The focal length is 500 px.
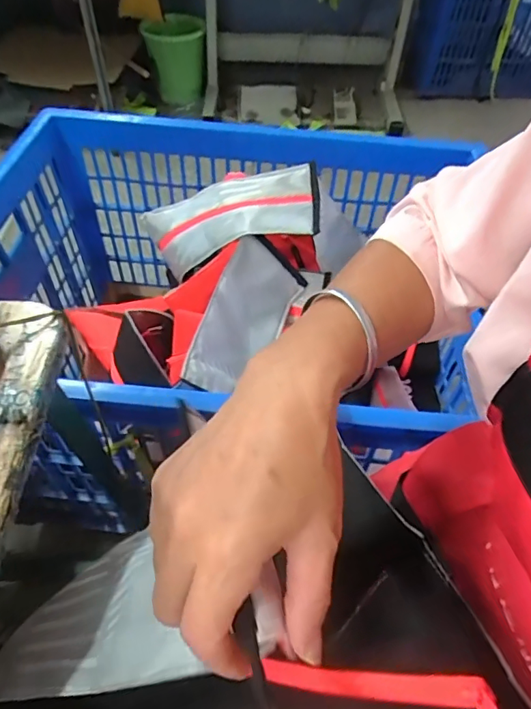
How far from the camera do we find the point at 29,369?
1.145 feet

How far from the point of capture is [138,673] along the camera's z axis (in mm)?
265

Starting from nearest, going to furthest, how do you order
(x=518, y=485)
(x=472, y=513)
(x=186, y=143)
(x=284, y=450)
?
(x=284, y=450) → (x=518, y=485) → (x=472, y=513) → (x=186, y=143)

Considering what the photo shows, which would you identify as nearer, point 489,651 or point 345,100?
point 489,651

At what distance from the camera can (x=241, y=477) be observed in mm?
212

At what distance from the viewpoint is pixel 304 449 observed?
220 millimetres

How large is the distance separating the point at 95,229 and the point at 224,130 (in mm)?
364

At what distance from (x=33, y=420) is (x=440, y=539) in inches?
12.55

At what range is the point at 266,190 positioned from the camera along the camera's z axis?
0.73m

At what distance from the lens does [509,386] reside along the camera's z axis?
0.27 meters

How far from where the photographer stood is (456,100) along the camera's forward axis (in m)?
2.21

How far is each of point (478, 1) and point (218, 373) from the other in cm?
223.3

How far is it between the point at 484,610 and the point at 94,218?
3.258 feet

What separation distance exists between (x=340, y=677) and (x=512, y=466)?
5.31 inches

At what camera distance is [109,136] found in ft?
3.21

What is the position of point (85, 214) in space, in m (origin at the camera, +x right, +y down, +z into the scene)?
(-0.376, -0.292, 1.038)

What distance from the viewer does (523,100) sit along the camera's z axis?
215.7cm

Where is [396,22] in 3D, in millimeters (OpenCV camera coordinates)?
(556, -1412, 2108)

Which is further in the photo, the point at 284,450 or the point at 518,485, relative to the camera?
the point at 518,485

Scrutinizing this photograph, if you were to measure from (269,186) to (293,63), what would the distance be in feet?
5.18

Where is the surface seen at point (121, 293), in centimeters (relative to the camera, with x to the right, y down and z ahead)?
(-34.4, -14.6, 118.6)

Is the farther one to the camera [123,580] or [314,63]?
[314,63]

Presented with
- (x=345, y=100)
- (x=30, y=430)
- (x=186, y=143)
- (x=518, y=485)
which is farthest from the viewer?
(x=345, y=100)
